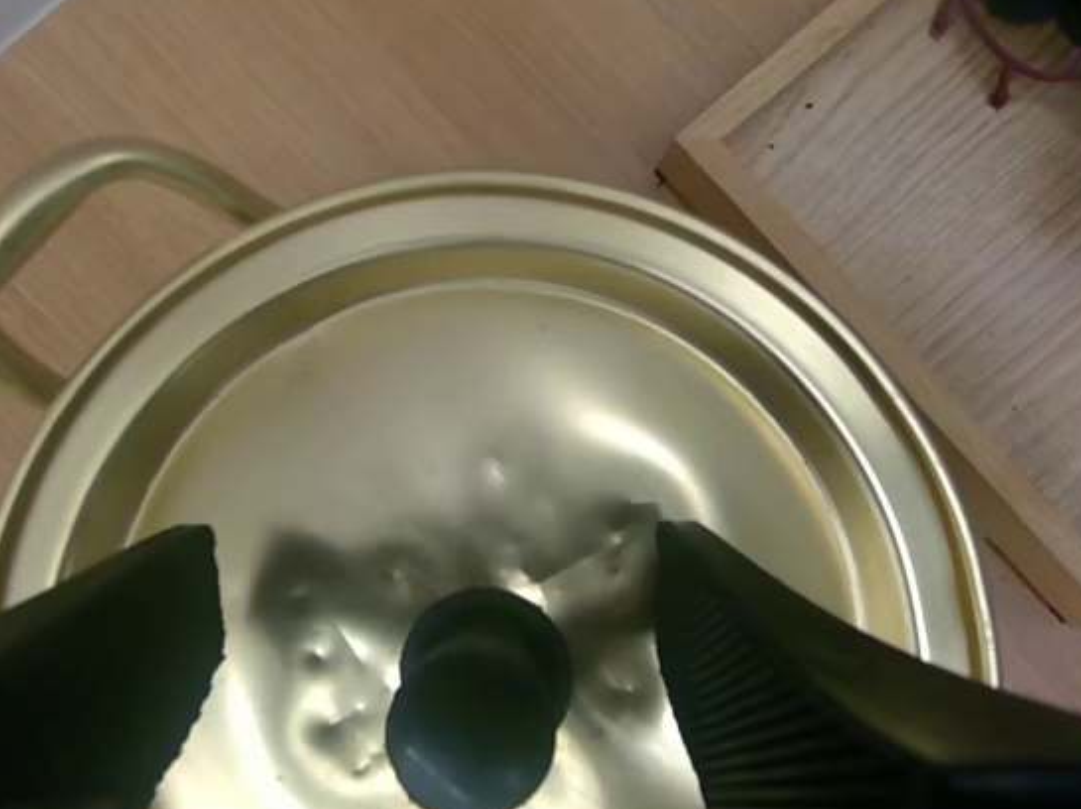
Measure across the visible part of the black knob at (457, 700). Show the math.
True size: about 2.2 cm
Opposite edges: (399, 687), (560, 724)
Apparent size = sqrt((560 - 399)^2 + (724 - 687)^2) = 165 px
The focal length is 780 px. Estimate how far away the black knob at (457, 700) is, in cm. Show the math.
Depth = focal length * true size / apparent size = 780 * 2.2 / 165 = 10.4 cm
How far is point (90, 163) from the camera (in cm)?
11.9
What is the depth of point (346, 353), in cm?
14.0
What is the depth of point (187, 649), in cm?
10.5
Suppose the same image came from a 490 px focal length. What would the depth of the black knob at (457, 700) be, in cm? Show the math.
Depth = focal length * true size / apparent size = 490 * 2.2 / 165 = 6.5 cm
